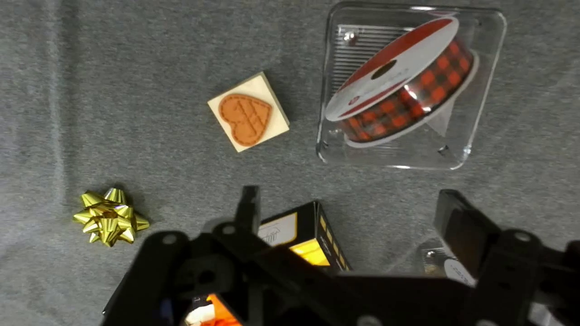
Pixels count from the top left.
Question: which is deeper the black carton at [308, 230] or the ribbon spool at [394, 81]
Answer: the black carton

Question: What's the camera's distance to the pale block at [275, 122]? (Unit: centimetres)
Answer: 28cm

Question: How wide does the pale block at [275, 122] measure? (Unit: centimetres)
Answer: 5cm

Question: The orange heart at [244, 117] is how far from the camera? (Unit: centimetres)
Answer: 27cm

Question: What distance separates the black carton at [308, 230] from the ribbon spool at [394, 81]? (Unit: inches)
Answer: 6in

